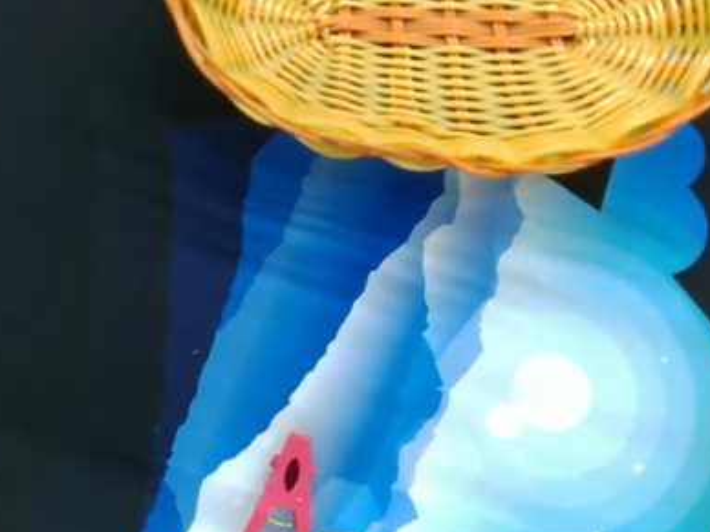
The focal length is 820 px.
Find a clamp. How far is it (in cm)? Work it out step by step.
Pixel: (279, 501)
Opposite edges: (260, 498), (312, 519)
Size in pixels = √((312 - 260)² + (519 - 498)²) = 56 px
Physical size ≈ 2.0 cm
Distance = focal length · physical size / size in pixels = 820 · 2.0 / 56 = 29.3 cm
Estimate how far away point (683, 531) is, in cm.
30.2
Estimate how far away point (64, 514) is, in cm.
30.2
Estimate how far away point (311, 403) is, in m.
0.31
